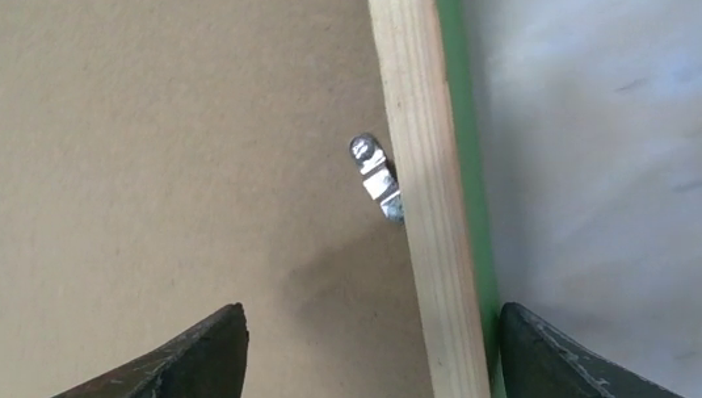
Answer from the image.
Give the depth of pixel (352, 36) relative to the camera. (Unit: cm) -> around 13.8 cm
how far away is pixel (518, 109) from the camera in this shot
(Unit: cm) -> around 12.6 cm
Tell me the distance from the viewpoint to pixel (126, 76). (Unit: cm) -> around 17.2 cm
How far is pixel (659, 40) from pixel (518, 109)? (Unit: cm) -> around 3.1 cm
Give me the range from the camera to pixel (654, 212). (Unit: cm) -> around 11.8 cm
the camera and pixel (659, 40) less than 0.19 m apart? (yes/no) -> yes
